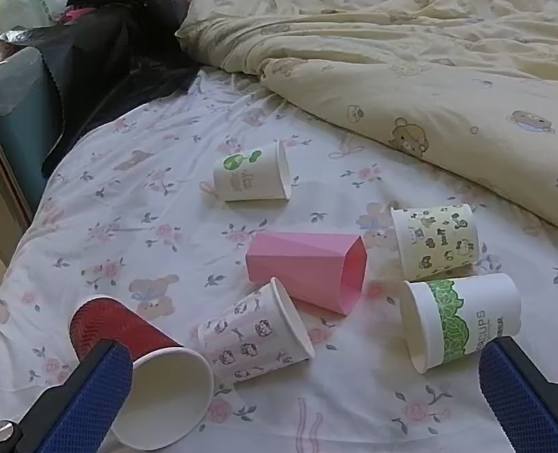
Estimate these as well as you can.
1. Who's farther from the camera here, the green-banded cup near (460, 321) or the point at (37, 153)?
That's the point at (37, 153).
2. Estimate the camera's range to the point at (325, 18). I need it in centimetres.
Roughly 78.1 centimetres.
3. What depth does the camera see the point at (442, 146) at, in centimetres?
The point at (442, 146) sits about 44.4 centimetres away.
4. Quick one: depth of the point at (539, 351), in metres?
Estimated at 0.271 metres.
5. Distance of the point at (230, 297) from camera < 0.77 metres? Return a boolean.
true
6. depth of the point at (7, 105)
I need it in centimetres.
Depth: 49.6 centimetres.
